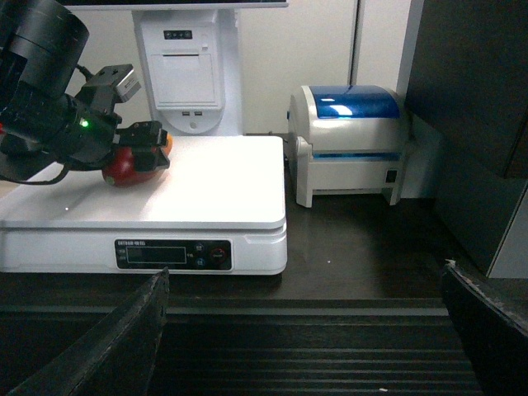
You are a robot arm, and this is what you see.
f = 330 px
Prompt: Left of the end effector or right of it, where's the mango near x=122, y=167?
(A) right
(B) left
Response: (B)

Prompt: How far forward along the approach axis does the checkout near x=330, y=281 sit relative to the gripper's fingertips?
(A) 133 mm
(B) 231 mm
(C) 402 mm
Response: (B)

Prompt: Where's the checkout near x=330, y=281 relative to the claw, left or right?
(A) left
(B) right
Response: (B)

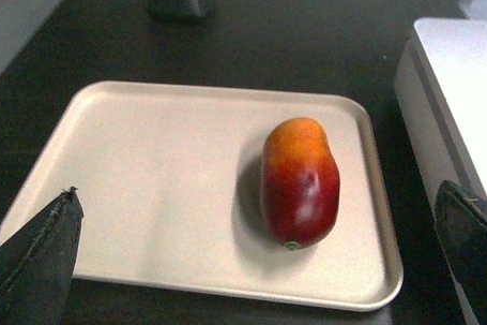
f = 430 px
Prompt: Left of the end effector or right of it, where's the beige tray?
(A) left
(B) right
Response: (A)

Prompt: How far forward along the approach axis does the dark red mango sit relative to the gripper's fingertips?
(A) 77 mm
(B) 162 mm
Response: (B)

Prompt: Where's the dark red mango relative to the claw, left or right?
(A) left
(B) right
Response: (B)

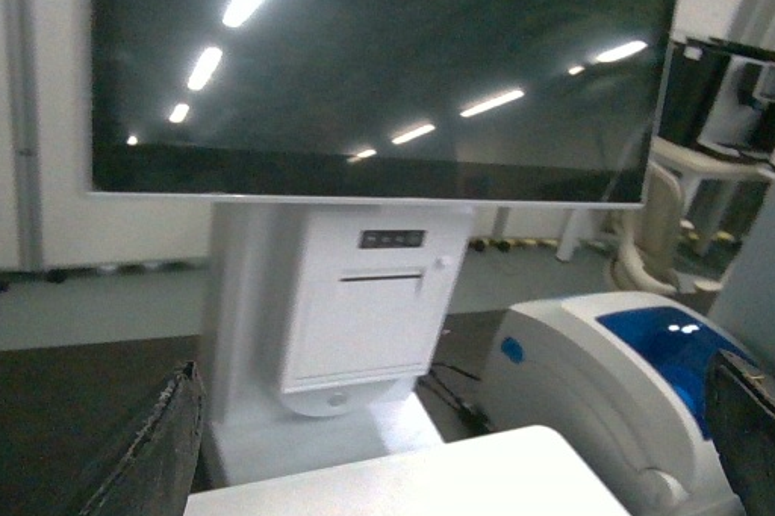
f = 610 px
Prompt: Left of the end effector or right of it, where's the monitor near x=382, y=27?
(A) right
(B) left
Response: (B)

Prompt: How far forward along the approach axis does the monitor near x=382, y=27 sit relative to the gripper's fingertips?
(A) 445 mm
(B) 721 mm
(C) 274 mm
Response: (C)

